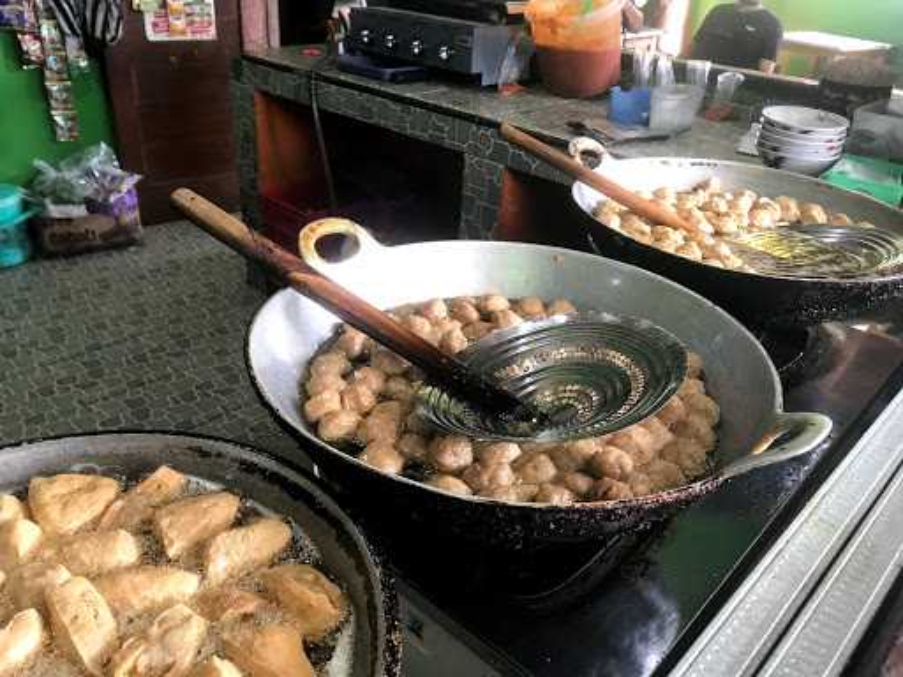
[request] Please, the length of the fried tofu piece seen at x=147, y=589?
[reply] About 0.076 metres
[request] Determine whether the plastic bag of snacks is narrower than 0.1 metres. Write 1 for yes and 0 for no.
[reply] 0
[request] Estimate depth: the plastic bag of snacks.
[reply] About 3.145 metres
